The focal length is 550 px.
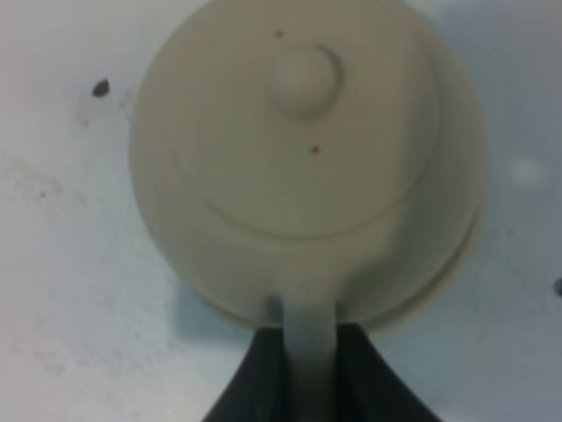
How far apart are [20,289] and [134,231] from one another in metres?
0.044

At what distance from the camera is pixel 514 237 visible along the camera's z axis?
193 millimetres

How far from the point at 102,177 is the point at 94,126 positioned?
1.9cm

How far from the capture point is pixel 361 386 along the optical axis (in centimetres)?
9.0

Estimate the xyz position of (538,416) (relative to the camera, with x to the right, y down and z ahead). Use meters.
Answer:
(0.088, 0.070, 0.188)

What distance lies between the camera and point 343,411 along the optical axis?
102 millimetres

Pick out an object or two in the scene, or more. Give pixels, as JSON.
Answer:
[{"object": "wide saucer", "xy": [467, 226]}, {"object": "brown teapot", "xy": [301, 158]}]

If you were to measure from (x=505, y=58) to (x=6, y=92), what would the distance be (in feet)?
0.586

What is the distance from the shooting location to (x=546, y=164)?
0.639ft

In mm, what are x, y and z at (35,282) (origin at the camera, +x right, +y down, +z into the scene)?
(-86, 25, 196)

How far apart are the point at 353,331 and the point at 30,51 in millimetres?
161

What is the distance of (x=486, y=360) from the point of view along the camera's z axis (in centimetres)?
19.0

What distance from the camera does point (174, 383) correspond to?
192 millimetres

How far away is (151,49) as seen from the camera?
0.657 feet

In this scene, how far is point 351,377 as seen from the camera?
0.093 m
